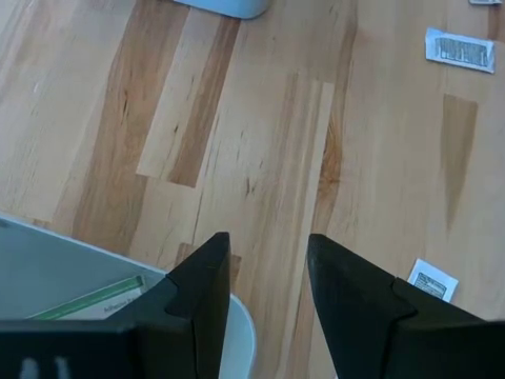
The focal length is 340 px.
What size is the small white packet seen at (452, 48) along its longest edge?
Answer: It's about 0.066m long.
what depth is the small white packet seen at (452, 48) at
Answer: It's about 0.301m away.
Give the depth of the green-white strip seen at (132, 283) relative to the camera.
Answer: I'd say 0.221m.
